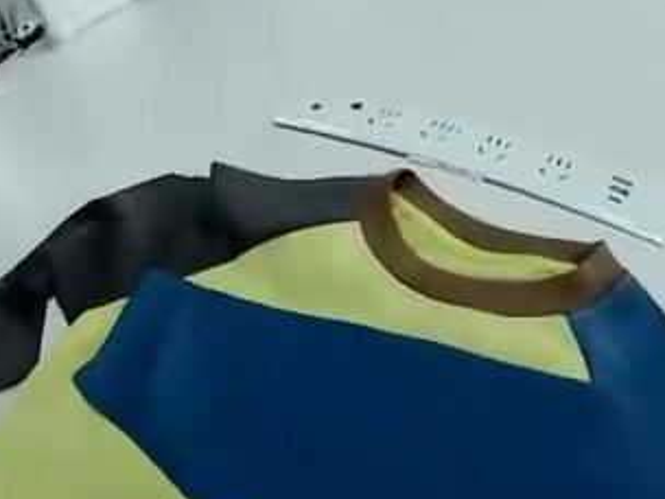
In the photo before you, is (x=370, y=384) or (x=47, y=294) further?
(x=47, y=294)

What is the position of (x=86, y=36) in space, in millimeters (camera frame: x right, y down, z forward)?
(-575, -508, 880)

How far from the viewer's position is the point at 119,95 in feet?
1.658

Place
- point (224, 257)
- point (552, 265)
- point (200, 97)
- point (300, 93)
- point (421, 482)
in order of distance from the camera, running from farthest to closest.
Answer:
1. point (200, 97)
2. point (300, 93)
3. point (224, 257)
4. point (552, 265)
5. point (421, 482)

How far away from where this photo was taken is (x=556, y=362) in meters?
0.172

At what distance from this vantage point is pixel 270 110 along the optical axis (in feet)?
1.221

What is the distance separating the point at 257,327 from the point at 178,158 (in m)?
0.196

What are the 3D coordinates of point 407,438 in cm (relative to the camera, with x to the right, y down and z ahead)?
(2.9, 7.3, 16.7)

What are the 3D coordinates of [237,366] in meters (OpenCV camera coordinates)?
(-0.045, 0.054, 0.209)

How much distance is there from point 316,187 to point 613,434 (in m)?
0.212

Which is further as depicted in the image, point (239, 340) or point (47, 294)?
point (47, 294)

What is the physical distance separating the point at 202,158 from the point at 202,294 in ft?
0.465

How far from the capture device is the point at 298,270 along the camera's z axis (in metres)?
0.236

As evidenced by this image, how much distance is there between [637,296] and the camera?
186 mm

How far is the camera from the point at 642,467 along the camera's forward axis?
0.133 metres

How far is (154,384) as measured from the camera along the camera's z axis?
8.34 inches

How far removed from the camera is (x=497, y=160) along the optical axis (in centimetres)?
27.3

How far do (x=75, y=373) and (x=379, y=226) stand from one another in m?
0.192

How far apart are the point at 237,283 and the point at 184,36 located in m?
0.515

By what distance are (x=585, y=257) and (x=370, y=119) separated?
0.611 ft

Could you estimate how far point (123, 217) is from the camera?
0.295m

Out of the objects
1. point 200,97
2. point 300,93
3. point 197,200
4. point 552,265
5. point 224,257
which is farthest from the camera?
point 200,97
